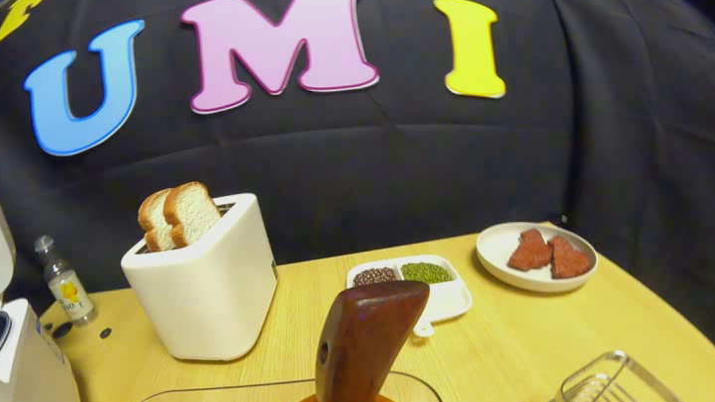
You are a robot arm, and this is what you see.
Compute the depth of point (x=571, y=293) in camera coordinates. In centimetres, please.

34.3 centimetres.

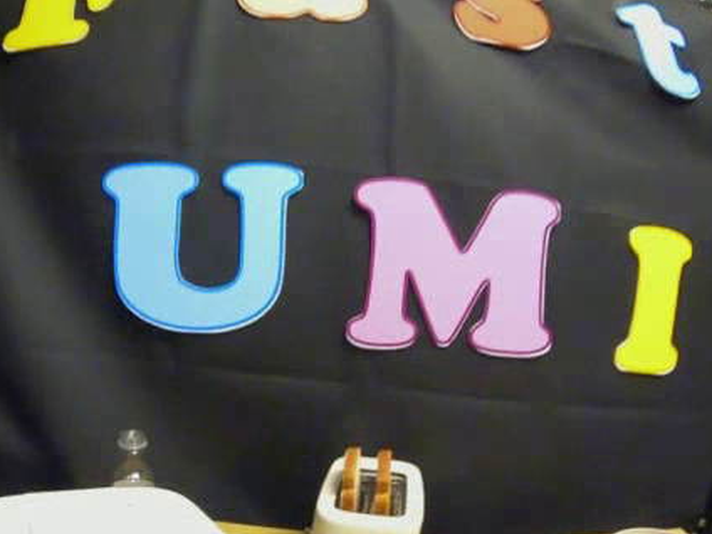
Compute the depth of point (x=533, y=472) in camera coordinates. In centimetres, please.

80.3 centimetres.

